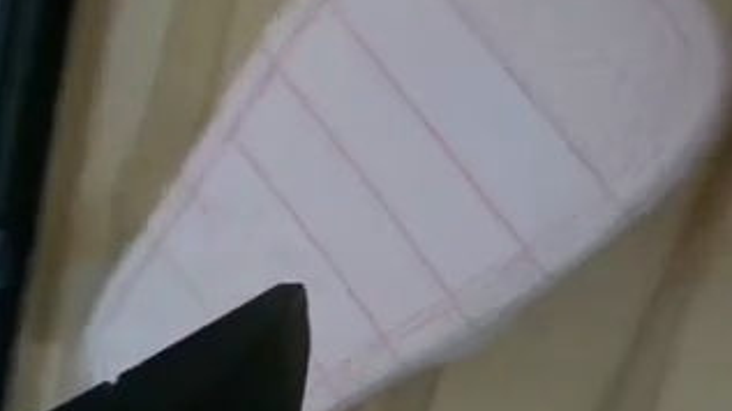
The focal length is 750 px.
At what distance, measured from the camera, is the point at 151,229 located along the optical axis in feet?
0.799

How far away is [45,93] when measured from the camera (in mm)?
308

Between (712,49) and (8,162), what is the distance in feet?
0.868

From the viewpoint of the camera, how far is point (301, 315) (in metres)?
0.103

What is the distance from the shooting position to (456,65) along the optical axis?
0.585ft

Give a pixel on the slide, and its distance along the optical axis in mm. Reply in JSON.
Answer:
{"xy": [442, 139], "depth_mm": 183}

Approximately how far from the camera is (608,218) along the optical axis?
0.164m

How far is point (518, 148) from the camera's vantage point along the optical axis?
0.568 ft

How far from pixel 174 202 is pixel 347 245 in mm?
63

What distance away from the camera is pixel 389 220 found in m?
0.194

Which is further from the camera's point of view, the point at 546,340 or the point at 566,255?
the point at 546,340

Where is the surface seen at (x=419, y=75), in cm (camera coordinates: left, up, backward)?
(-1.3, 3.2, -18.3)

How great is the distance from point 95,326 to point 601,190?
0.187m

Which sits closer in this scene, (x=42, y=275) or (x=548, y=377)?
(x=548, y=377)

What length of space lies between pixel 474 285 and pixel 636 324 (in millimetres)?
77

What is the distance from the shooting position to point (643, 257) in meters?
0.226

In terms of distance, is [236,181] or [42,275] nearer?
[236,181]

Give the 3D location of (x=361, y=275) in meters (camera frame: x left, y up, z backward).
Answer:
(0.001, -0.019, -0.202)
